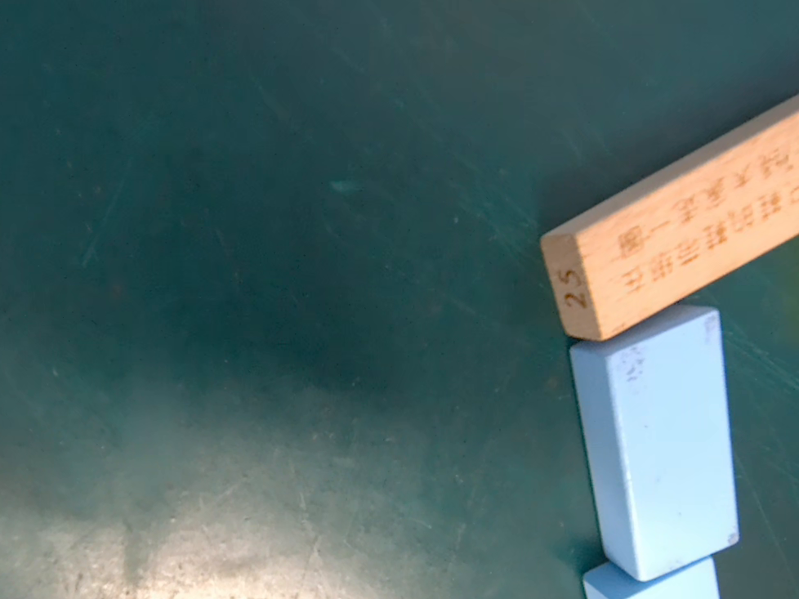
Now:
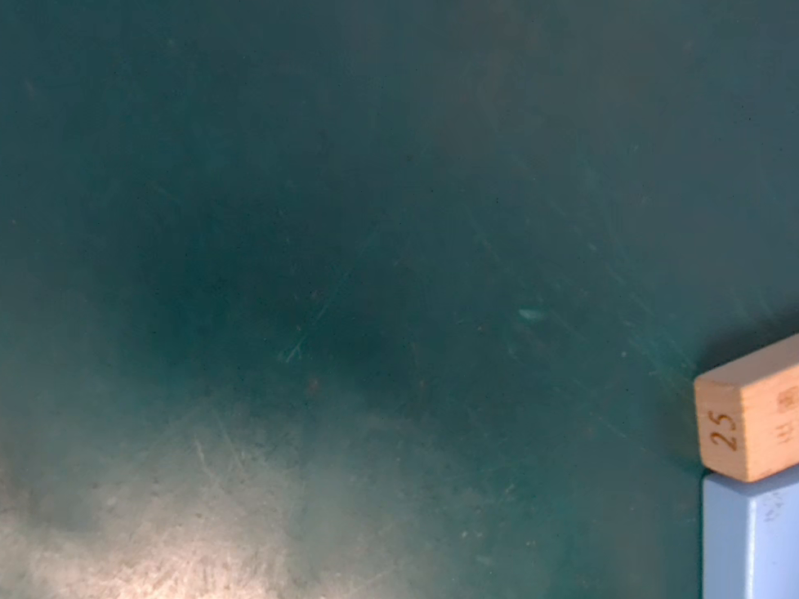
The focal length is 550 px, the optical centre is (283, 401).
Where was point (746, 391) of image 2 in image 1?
[581, 238]
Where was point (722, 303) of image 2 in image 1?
[556, 152]
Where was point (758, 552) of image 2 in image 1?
[628, 416]
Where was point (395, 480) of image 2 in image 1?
[227, 383]
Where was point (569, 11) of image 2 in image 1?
out of view
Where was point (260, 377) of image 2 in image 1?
[57, 287]
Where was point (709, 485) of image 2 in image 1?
[574, 354]
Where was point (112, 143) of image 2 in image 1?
out of view
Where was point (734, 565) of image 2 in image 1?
[608, 436]
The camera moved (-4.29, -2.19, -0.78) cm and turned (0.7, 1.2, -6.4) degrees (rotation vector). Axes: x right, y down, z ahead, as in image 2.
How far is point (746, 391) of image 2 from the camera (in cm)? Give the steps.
Match in image 1: (581, 238)
Lens distortion: small, but non-square pixels can throw off triangulation
Depth ~ 12.8 cm
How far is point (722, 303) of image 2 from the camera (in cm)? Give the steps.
Match in image 1: (556, 152)
Lens distortion: small, but non-square pixels can throw off triangulation
Depth ~ 13.5 cm
